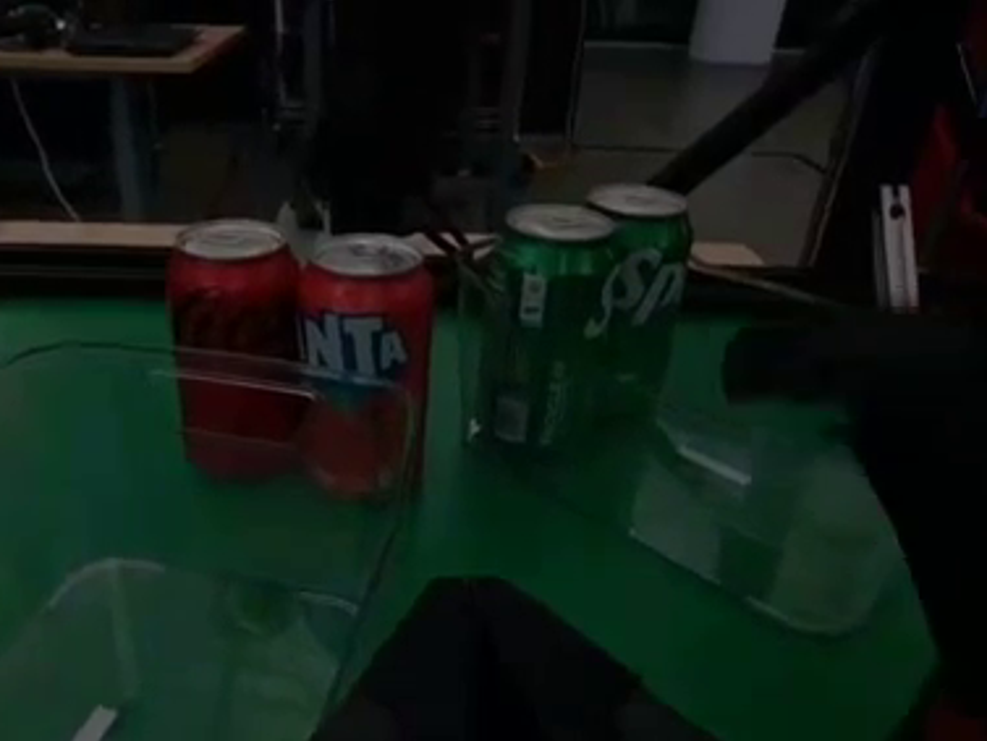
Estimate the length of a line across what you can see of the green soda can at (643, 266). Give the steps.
Physical size ≈ 12.9 cm
Edge pixels: (639, 185), (651, 408)
Size in pixels = √((651 - 639)² + (408 - 185)²) = 223 px
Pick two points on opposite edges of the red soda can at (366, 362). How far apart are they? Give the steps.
Physical size ≈ 12.8 cm
Edge pixels: (366, 236), (366, 496)
Size in pixels = 496 - 236 = 260 px
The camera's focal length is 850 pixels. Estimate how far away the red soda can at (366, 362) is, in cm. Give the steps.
Distance = focal length × physical size / size in pixels = 850 × 12.8 / 260 = 41.8 cm
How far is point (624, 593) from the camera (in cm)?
39.2
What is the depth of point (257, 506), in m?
0.439
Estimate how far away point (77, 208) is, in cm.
278.6
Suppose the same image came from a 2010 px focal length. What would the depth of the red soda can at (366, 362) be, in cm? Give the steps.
Distance = focal length × physical size / size in pixels = 2010 × 12.8 / 260 = 99.0 cm
